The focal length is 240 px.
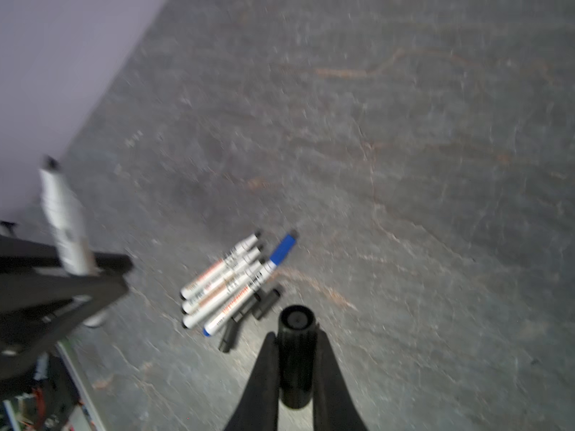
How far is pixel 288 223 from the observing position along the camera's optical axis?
0.957 ft

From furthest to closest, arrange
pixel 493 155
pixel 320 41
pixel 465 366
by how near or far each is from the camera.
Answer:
pixel 320 41, pixel 493 155, pixel 465 366

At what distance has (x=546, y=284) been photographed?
0.655 ft

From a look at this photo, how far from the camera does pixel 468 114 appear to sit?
24.7cm

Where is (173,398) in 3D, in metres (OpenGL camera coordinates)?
(-0.135, -0.203, -0.298)

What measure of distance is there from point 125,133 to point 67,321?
0.369m

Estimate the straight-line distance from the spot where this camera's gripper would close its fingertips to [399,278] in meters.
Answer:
0.181

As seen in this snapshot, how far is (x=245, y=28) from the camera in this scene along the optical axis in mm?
391

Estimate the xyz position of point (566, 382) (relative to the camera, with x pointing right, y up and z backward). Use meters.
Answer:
(0.216, -0.121, -0.185)

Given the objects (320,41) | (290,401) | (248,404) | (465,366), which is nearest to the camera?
(248,404)

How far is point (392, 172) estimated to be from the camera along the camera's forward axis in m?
0.261

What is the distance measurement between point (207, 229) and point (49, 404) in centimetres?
31.9

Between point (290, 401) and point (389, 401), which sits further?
point (389, 401)

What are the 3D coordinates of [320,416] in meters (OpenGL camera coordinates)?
(0.008, -0.047, -0.061)

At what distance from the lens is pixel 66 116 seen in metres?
0.486

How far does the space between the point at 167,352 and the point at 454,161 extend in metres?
0.393

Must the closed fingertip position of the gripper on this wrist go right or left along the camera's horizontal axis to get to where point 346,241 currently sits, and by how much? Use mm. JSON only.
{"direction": "right", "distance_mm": 64}

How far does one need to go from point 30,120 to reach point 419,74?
2.146 feet

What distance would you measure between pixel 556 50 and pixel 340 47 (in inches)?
8.85

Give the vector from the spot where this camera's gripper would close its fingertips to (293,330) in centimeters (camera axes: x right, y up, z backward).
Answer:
(0.0, 1.2, 1.6)

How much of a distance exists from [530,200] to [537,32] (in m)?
0.174

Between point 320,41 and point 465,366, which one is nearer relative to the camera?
point 465,366

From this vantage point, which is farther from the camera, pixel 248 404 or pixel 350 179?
pixel 350 179

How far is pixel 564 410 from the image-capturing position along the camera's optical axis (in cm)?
18.2

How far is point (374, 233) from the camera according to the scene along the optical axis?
25.5cm

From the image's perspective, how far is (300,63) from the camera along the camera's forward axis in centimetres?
33.7

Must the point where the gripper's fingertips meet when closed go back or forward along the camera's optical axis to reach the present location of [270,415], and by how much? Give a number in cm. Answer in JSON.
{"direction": "back", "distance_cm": 3.6}
